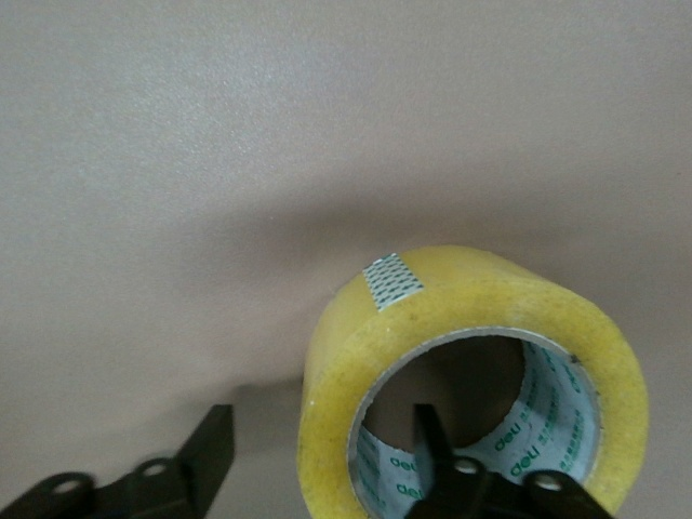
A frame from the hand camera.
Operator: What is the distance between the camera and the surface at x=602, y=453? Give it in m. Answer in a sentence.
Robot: Looking through the camera, the surface at x=602, y=453 is about 0.130m away.
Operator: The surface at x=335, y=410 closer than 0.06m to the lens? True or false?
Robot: false
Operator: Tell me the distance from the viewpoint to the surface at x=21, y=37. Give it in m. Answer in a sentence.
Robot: The surface at x=21, y=37 appears at a camera distance of 0.131m.
